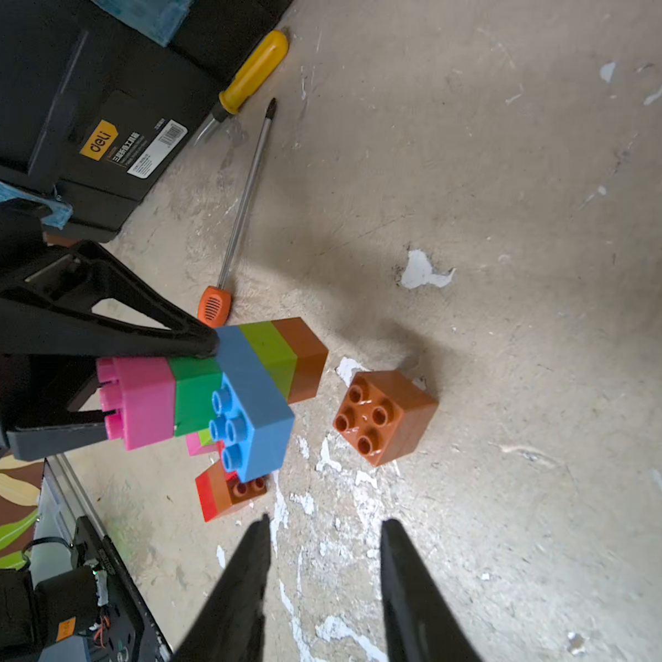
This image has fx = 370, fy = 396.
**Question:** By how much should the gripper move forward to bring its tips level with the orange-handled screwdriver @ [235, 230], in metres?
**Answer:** 0.251 m.

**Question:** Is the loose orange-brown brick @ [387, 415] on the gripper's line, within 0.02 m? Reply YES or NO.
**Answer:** NO.

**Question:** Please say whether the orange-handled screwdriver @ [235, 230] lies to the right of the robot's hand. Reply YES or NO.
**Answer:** NO.

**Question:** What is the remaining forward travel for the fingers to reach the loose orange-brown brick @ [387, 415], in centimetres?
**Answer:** 7.5 cm.

